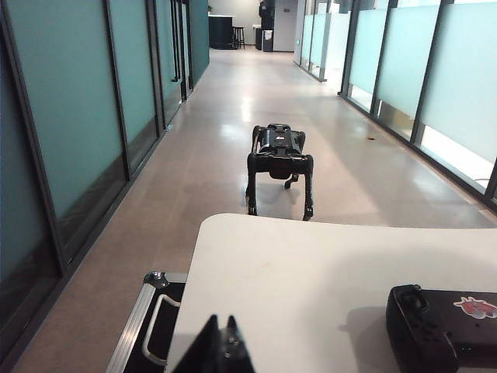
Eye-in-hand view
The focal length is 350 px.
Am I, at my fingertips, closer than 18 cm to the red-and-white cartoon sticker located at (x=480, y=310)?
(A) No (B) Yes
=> (A)
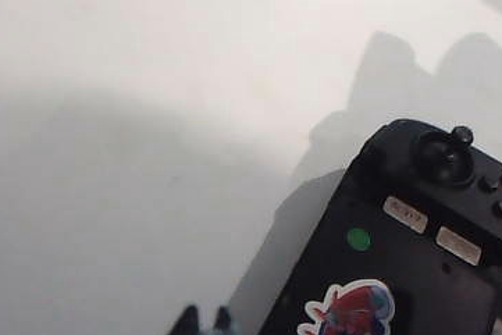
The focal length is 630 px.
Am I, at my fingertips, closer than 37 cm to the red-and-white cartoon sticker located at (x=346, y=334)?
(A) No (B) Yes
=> (B)
